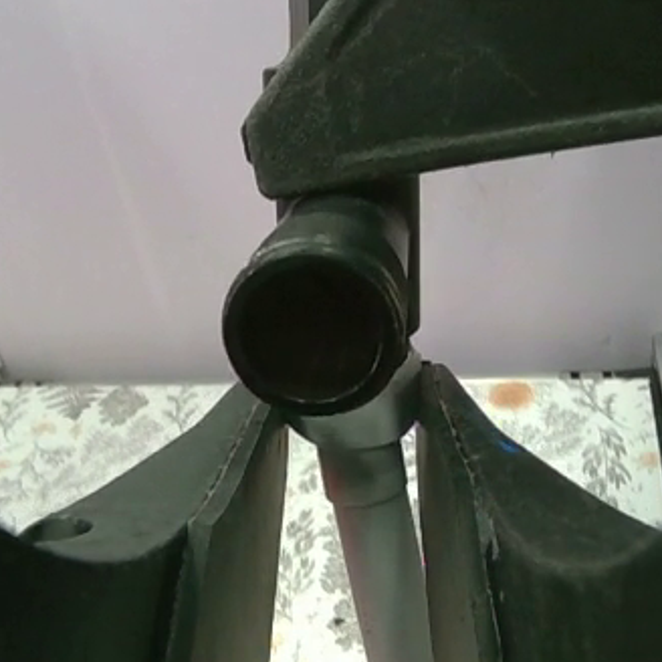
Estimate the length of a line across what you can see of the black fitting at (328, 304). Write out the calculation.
Physical span: about 2.2 cm
Endpoints: (227, 304), (410, 304)
Span in the image = 410 - 227 = 183 px
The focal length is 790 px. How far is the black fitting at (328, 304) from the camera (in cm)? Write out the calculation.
Distance from the camera = focal length * physical span / span in the image = 790 * 2.2 / 183 = 9.5 cm
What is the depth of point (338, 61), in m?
0.106
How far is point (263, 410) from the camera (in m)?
0.114
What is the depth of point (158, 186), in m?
0.776
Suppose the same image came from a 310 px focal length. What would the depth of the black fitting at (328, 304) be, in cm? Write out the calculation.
Distance from the camera = focal length * physical span / span in the image = 310 * 2.2 / 183 = 3.7 cm
